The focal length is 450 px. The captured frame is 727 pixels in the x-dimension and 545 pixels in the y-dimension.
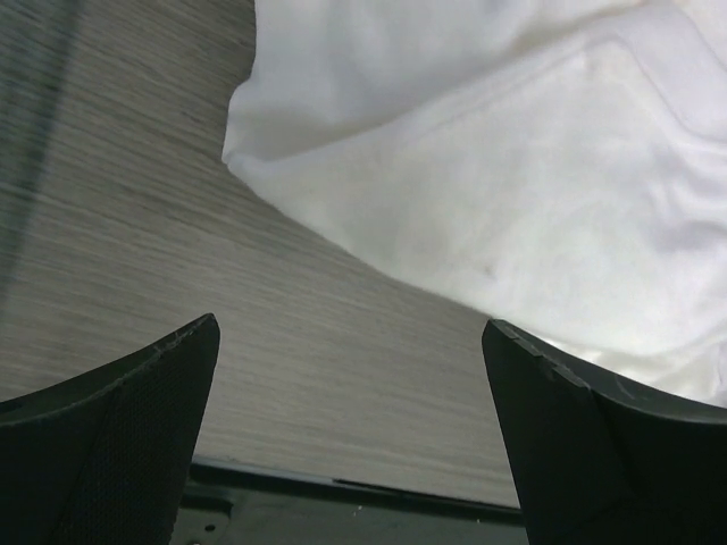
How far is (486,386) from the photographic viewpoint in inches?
10.73

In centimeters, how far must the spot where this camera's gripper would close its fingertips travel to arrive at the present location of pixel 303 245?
6.5

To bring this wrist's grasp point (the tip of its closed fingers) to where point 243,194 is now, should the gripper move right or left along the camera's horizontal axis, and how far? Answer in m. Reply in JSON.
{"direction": "left", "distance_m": 0.047}

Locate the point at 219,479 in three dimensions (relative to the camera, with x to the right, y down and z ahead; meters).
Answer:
(-0.085, 0.120, 0.260)

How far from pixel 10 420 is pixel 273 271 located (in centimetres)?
13.9

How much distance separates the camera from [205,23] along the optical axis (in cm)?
15.2

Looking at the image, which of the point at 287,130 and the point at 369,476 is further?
the point at 369,476

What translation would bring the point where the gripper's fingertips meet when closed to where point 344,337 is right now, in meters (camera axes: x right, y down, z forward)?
(-0.007, 0.014, 0.081)

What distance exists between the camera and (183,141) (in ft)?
0.554

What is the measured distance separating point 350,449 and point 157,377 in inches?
7.58

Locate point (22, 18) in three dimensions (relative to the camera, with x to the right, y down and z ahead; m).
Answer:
(-0.109, -0.082, 0.141)

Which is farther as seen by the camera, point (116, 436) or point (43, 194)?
point (43, 194)

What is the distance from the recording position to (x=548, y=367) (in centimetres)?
10.2

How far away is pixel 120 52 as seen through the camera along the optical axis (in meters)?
0.151

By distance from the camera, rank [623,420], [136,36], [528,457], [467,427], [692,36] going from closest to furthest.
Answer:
[623,420] < [528,457] < [136,36] < [692,36] < [467,427]

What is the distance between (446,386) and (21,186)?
0.226 meters

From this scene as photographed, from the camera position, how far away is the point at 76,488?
7.3 cm

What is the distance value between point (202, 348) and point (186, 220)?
71 millimetres

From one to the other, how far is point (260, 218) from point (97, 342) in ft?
0.311

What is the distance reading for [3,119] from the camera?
15.3 cm

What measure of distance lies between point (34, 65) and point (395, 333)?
185mm

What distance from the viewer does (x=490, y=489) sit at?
1.073 ft

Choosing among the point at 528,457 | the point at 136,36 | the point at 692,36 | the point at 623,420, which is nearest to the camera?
the point at 623,420

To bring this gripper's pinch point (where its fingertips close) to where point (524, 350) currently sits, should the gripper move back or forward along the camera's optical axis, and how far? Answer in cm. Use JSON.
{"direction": "back", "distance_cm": 3.3}

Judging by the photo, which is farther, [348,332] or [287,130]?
[348,332]

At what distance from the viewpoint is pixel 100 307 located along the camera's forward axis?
0.193 metres

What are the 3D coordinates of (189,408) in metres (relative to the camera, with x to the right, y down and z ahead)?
(-0.048, 0.037, 0.122)
